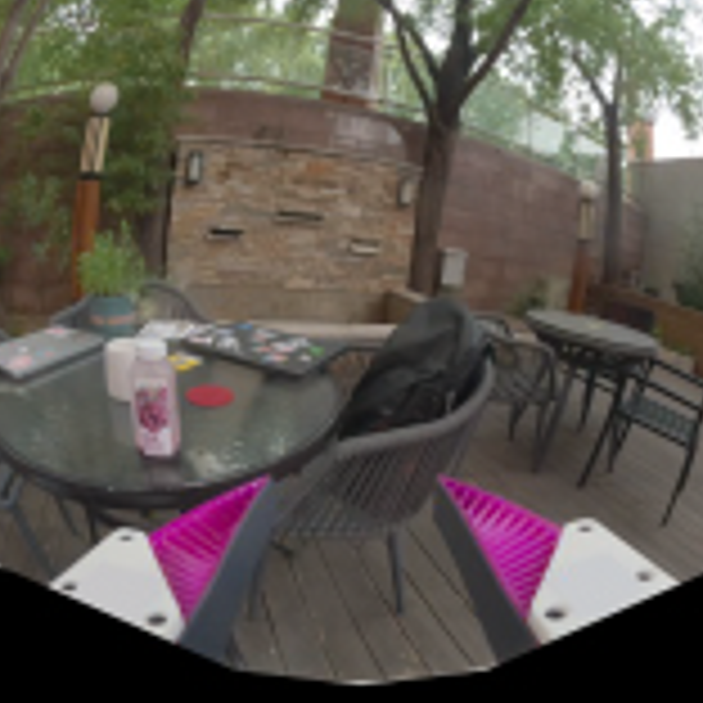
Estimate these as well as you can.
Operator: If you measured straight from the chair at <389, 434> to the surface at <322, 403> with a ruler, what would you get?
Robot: 13cm
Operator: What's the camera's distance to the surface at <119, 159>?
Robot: 235cm
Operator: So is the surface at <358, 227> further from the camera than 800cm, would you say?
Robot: no
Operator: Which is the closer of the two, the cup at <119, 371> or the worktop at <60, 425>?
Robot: the worktop
